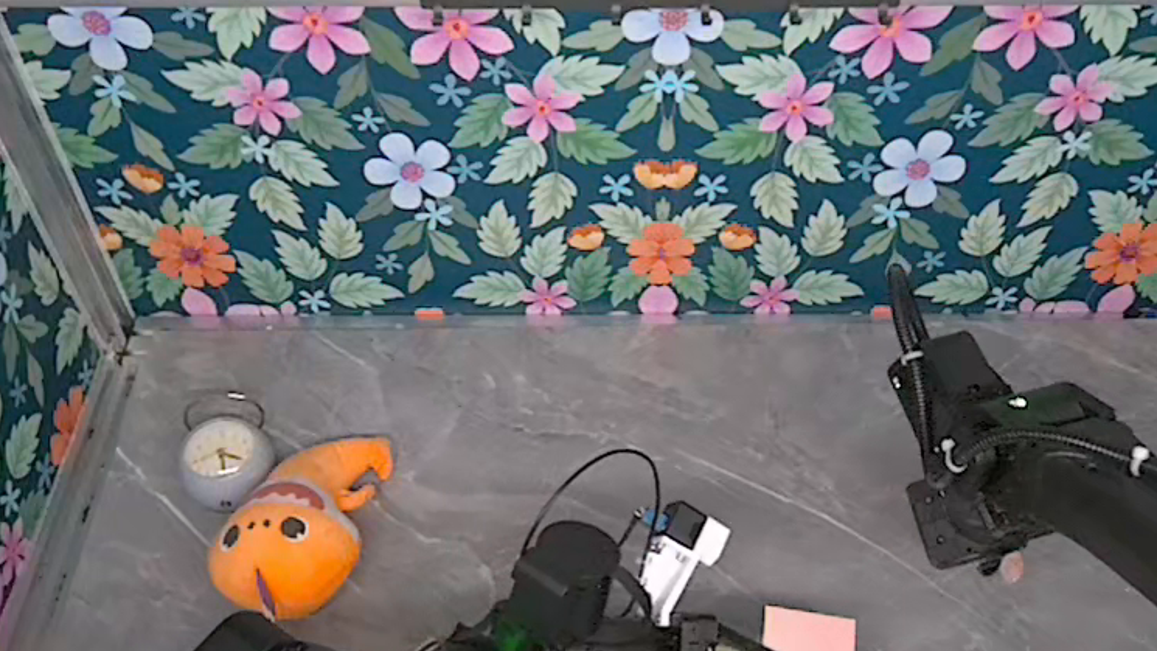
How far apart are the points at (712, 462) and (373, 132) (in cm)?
45.4
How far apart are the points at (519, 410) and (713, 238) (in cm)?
27.0
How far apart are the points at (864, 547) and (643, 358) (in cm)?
30.8
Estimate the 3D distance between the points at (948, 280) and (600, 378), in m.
0.392
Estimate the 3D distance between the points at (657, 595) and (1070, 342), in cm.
65.0
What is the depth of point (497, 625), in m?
0.753
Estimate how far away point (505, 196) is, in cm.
114.3
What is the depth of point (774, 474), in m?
1.107
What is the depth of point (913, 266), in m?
1.214
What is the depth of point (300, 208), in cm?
115.0
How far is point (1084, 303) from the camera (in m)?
1.253
